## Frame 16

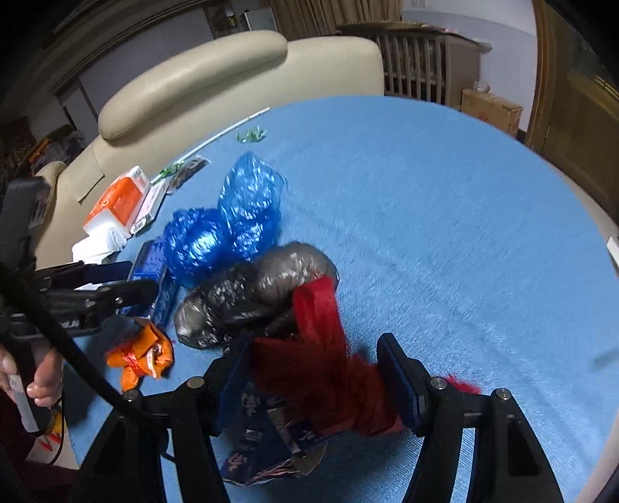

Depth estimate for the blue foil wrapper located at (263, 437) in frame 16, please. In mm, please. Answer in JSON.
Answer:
{"estimate_mm": 124}
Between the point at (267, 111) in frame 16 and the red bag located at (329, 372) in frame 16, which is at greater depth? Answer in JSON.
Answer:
{"estimate": "point at (267, 111) in frame 16"}
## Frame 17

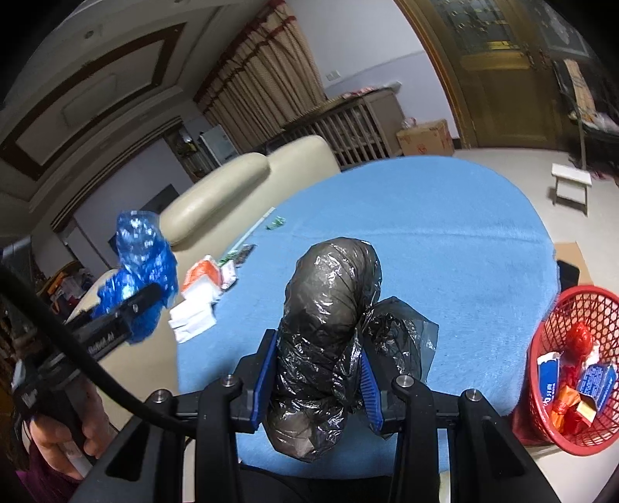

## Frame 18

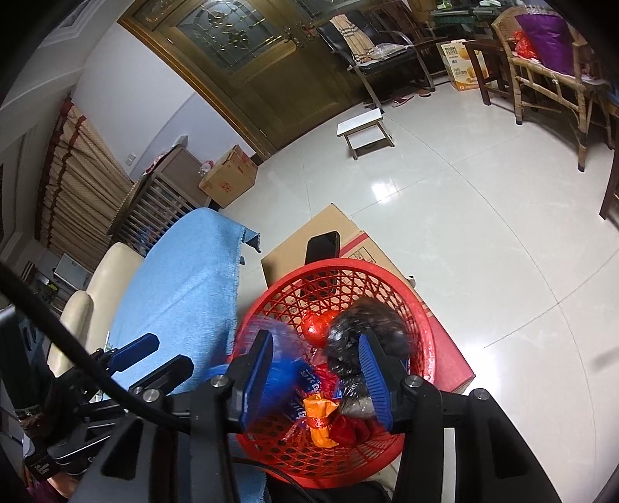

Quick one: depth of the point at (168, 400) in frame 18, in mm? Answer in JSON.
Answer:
{"estimate_mm": 66}
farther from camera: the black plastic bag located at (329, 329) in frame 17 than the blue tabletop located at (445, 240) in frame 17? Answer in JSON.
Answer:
{"estimate": false}
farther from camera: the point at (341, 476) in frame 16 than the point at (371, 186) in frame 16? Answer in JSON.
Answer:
{"estimate": false}
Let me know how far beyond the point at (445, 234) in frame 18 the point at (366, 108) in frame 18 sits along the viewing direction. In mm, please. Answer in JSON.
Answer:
{"estimate_mm": 993}
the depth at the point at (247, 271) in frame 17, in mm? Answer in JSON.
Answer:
{"estimate_mm": 570}
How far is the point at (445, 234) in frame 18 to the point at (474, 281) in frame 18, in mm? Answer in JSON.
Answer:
{"estimate_mm": 231}
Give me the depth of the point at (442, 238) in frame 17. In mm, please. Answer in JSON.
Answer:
{"estimate_mm": 329}
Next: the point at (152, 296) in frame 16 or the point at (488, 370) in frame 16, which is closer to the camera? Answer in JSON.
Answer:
{"estimate": "point at (488, 370) in frame 16"}
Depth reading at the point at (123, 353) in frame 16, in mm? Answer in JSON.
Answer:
{"estimate_mm": 153}
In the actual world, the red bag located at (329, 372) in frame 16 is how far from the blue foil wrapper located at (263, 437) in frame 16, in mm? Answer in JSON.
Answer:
{"estimate_mm": 73}
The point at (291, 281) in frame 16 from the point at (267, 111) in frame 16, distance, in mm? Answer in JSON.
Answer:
{"estimate_mm": 544}
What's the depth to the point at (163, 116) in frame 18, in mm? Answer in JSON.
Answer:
{"estimate_mm": 1737}
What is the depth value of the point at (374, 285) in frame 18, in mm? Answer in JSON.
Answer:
{"estimate_mm": 247}
